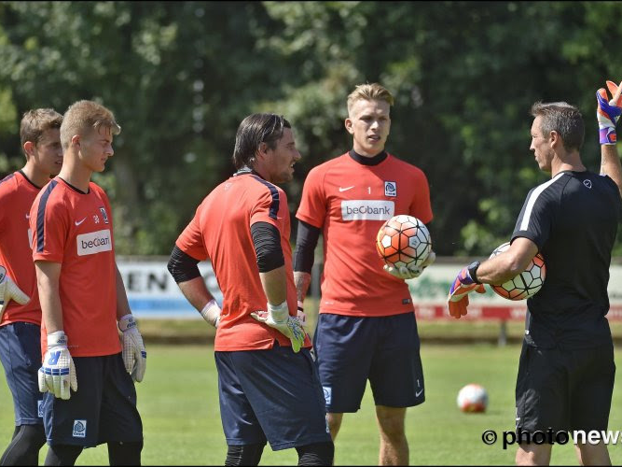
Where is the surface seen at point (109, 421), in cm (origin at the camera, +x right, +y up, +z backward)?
(-111, -103, -1200)

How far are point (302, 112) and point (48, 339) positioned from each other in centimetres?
3689

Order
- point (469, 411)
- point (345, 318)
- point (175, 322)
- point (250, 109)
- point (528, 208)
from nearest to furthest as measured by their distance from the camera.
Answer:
point (528, 208)
point (345, 318)
point (469, 411)
point (175, 322)
point (250, 109)

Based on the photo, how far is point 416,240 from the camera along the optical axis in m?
13.3

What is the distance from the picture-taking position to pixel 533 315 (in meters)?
12.1

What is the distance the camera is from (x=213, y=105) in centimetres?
5390

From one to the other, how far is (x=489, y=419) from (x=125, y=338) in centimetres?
1081

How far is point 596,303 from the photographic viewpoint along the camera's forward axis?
11.9 m

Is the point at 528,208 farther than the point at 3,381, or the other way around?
the point at 3,381

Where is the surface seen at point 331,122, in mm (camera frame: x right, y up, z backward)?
(464, 2498, -49409)

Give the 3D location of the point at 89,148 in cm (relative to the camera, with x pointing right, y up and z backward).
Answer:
(-122, 46, -1200)

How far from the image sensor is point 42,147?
1345cm

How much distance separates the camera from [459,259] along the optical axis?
3823 cm

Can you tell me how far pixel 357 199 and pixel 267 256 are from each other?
351cm

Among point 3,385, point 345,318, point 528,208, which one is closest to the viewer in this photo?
point 528,208

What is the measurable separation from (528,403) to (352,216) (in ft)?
10.7

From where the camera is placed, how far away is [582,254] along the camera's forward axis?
38.5ft

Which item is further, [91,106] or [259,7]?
[259,7]

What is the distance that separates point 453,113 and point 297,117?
12.0 ft

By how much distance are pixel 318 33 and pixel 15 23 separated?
10865 mm

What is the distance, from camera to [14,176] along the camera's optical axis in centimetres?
1355

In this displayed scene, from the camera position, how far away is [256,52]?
170 feet
